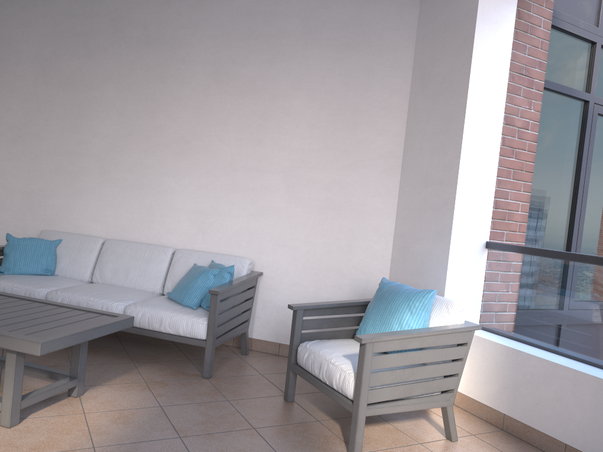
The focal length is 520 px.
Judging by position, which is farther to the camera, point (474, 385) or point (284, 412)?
point (474, 385)

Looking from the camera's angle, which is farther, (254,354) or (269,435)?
(254,354)

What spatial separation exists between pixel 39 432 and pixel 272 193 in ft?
7.69

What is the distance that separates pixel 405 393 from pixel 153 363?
1.85 metres

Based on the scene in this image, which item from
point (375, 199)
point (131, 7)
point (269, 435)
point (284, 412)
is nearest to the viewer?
point (269, 435)

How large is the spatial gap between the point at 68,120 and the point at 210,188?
61.3 inches

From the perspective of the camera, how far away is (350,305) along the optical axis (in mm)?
3355

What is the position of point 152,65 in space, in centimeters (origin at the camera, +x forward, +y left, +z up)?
(450, 128, 139)

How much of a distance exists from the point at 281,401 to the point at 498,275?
1639mm

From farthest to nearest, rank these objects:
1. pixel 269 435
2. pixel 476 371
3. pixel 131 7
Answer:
pixel 131 7 → pixel 476 371 → pixel 269 435

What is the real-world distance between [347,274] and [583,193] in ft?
7.28

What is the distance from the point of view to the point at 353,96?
4.01m

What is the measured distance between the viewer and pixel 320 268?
4.08m

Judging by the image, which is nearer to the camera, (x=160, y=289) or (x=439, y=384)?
(x=439, y=384)

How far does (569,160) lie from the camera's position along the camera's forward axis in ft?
14.4

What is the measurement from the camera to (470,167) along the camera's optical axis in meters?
3.44

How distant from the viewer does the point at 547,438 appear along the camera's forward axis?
2.86 m

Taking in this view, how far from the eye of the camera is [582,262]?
2949 mm

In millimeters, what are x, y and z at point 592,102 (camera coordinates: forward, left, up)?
(4434, -2473, 1048)

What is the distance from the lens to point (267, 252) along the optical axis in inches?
166

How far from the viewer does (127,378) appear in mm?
3322

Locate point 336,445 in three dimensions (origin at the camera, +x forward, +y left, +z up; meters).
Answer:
(2.68, -0.18, -1.13)

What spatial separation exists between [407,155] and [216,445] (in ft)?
7.83
